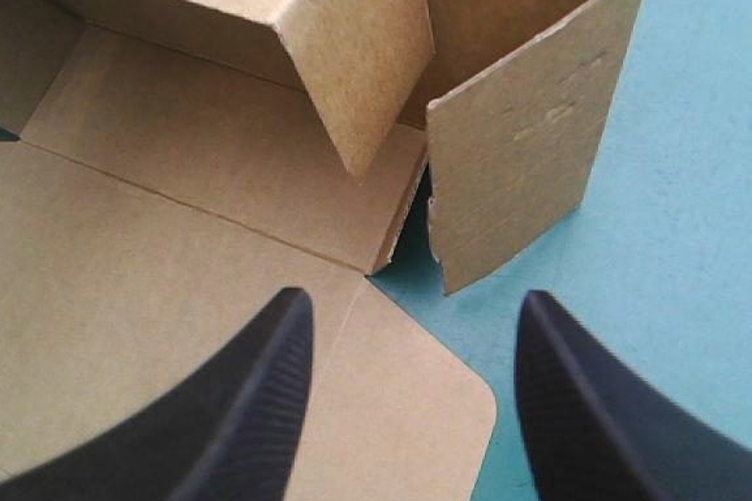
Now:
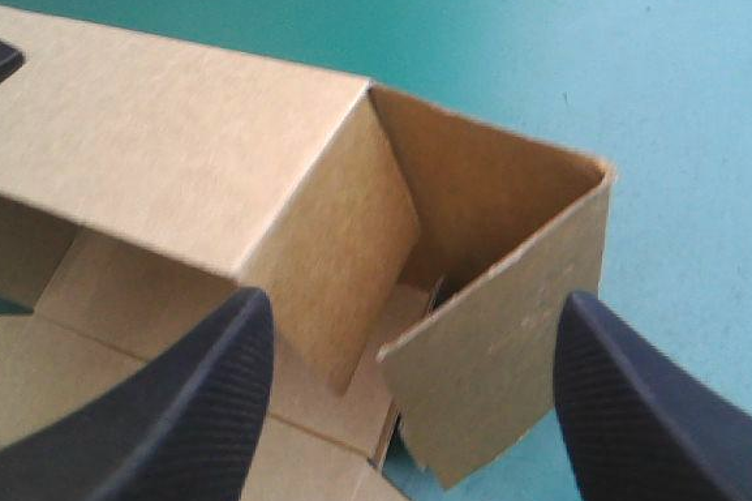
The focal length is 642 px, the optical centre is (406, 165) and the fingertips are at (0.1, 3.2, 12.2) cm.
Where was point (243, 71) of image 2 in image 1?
out of view
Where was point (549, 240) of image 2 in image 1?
[591, 14]
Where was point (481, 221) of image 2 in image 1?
[501, 35]
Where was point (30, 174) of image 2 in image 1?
out of view
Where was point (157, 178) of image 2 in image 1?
out of view
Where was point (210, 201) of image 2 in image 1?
out of view
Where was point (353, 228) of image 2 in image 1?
[377, 21]
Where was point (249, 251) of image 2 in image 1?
[286, 6]
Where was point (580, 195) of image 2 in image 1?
out of view
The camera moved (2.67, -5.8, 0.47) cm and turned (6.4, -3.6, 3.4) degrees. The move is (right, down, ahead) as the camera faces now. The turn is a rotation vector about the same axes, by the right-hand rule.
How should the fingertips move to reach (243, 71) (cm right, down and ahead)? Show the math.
Same point in image 1: out of view, so can't triangulate
Depth ≈ 28.6 cm
Right of the camera = (x - centre x) × depth / focal length = (243 - 406) × 28.6 / 642 = -7.3 cm
Down from the camera = (y - centre y) × depth / focal length = (71 - 165) × 28.6 / 642 = -4.2 cm
Offset = (right, down, depth) - fingertips = (-7.3, -4.2, 28.6) - (0.1, 3.2, 12.2) = (-7.4, -7.4, 16.4) cm
Between the fingers? no
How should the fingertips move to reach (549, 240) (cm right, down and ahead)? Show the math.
Same point in image 1: (591, 14)
Lens distortion: small
Without the rotation = (591, 14) rotated by (-6.4, 3.6, -3.4) degrees = (624, 74)
Parallax in y = 74 - 240 = -166 px
Pixels from centre = 74 - 165 = -91 px
Depth = (focal length × move down - pixels from centre × move ahead) / parallax = (642 × (-5.8) - (-91) × 0.47) / (-166) = (-3723.6 - (-42.77)) / (-166) = -3680.83 / (-166) = 22.2 cm
Right of the camera = (x - centre x) × depth / focal length = (549 - 406) × 22.2 / 642 = 4.9 cm
Down from the camera = (y - centre y) × depth / focal length = (240 - 165) × 22.2 / 642 = 2.6 cm
Offset = (right, down, depth) - fingertips = (4.9, 2.6, 22.2) - (0.1, 3.2, 12.2) = (4.8, -0.6, 10.0) cm
Between the fingers? no
